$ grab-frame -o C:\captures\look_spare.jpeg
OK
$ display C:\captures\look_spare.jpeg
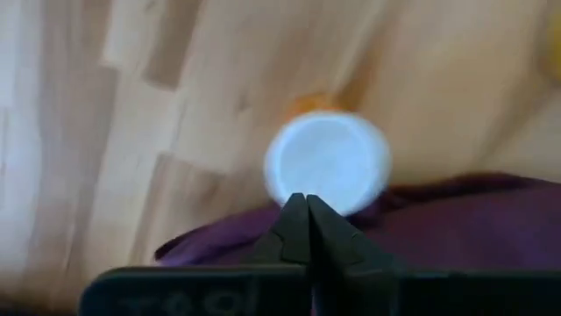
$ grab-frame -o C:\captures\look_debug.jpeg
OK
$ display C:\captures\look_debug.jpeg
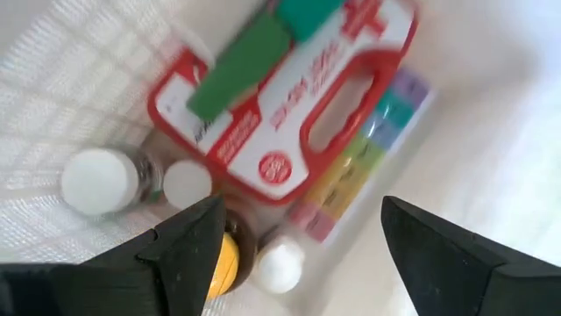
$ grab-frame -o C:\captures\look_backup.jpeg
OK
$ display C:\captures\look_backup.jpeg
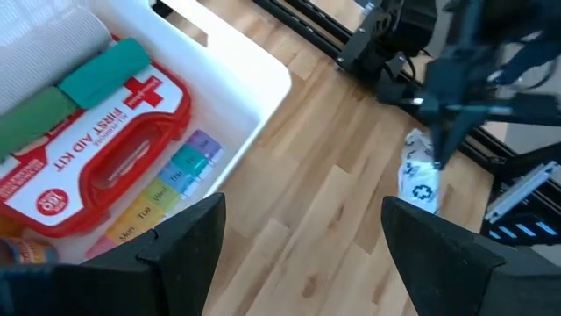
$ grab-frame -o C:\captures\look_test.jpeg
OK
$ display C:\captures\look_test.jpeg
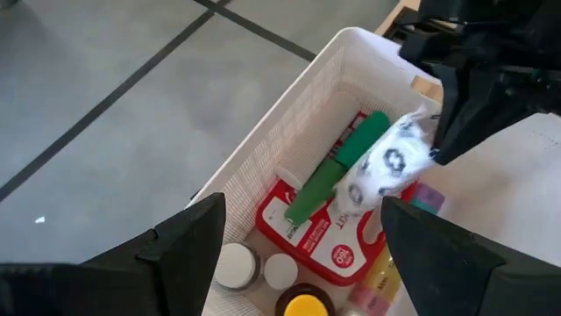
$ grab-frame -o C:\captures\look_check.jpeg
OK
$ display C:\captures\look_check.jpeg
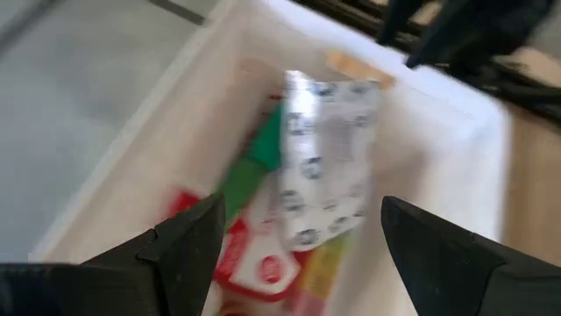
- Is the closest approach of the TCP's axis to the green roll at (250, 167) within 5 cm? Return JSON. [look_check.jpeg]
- {"estimate": false}
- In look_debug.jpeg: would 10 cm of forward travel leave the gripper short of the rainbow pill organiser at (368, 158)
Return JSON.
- {"estimate": true}
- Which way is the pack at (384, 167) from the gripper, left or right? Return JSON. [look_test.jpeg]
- {"estimate": "right"}
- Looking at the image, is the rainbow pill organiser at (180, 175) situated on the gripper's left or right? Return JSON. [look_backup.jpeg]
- {"estimate": "left"}
